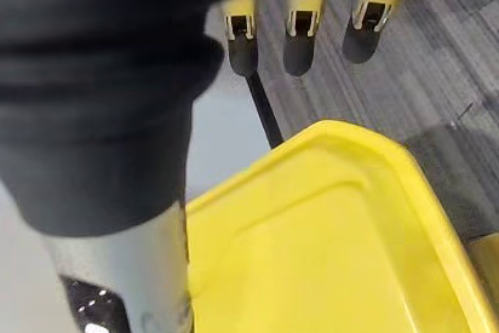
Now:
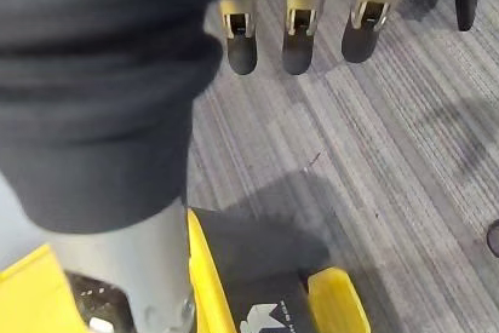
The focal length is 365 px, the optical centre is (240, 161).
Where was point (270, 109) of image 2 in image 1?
[404, 56]
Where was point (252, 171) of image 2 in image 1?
[381, 128]
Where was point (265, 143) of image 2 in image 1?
[398, 95]
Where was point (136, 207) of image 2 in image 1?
on the gripper
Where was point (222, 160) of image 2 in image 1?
[343, 116]
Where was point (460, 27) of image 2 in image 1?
out of view
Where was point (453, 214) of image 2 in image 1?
out of view
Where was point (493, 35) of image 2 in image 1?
out of view
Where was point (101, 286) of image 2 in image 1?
on the gripper
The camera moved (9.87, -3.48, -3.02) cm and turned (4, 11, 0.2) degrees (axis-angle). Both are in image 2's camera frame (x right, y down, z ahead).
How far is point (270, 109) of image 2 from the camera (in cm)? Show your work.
Same point in image 1: (404, 56)
Lens distortion: small
Corrected for the turn = (404, 56) rotated by (-4, -11, -0.2) degrees = (323, 88)
Disparity in x = 323 - 270 = 53 px
Pixels from centre = 323 - 240 = 83 px
Depth = (focal length · move right - pixels from centre · move ahead) / disparity = (365 · 9.87 - 83 · (-3.02)) / 53 = (3602.55 - (-250.66)) / 53 = 3853.21 / 53 = 72.7 cm
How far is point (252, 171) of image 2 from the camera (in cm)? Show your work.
Same point in image 1: (381, 128)
Lens distortion: small
Corrected for the turn = (381, 128) rotated by (-4, -11, -0.2) degrees = (305, 154)
Disparity in x = 305 - 252 = 53 px
Pixels from centre = 305 - 240 = 65 px
Depth = (focal length · move right - pixels from centre · move ahead) / disparity = (365 · 9.87 - 65 · (-3.02)) / 53 = (3602.55 - (-196.3)) / 53 = 3798.85 / 53 = 71.7 cm
